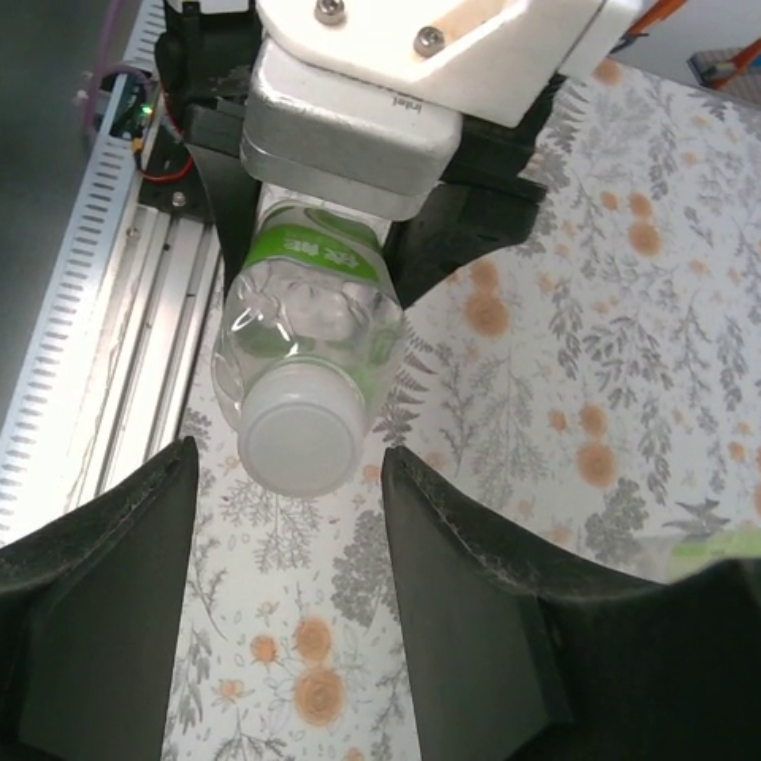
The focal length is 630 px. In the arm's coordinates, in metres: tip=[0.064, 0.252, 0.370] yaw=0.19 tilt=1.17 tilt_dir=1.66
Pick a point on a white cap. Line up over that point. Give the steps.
White cap: at (302, 432)
Where the gripper would land: (283, 462)
Gap right in the image ≈ 0.003 m
Gap up in the image ≈ 0.007 m
Image right, in the arm's axes = (cos(yaw), sin(yaw)) = (cos(0.19), sin(0.19)) = (0.982, 0.189)
Image up, in the arm's axes = (-sin(yaw), cos(yaw)) = (-0.189, 0.982)
Move = gap right × image right + gap up × image up = 0.003 × (0.982, 0.189) + 0.007 × (-0.189, 0.982) = (0.002, 0.007) m
Target = tip + move = (0.064, 0.252) + (0.002, 0.007) = (0.066, 0.259) m
Distance to move = √(0.002² + 0.007²) = 0.007 m
Lined up to begin with (within 0.02 m)? 0.007 < 0.02, so yes
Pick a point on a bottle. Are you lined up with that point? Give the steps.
Bottle: at (313, 332)
Where the gripper would land: (283, 462)
Gap right in the image ≈ 0.012 m
Gap up in the image ≈ 0.043 m
Image right, in the arm's axes = (cos(yaw), sin(yaw)) = (cos(0.19), sin(0.19)) = (0.982, 0.189)
Image up, in the arm's axes = (-sin(yaw), cos(yaw)) = (-0.189, 0.982)
Move = gap right × image right + gap up × image up = 0.012 × (0.982, 0.189) + 0.043 × (-0.189, 0.982) = (0.004, 0.044) m
Target = tip + move = (0.064, 0.252) + (0.004, 0.044) = (0.068, 0.296) m
Distance to move = √(0.004² + 0.044²) = 0.044 m
Lined up (within 0.02 m)? 0.044 ≥ 0.02, so no
